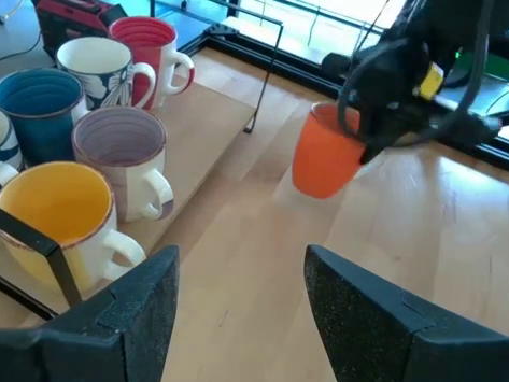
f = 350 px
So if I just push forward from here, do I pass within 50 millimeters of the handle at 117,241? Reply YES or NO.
NO
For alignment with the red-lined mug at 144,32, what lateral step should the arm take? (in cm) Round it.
left by 10
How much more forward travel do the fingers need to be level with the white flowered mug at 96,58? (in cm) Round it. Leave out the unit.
34
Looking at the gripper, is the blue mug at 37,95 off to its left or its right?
left
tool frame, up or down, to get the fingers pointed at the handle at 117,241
down
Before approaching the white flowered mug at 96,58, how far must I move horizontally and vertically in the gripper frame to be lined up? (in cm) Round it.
left by 14 and up by 7
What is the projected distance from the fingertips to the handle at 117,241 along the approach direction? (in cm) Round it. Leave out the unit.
15
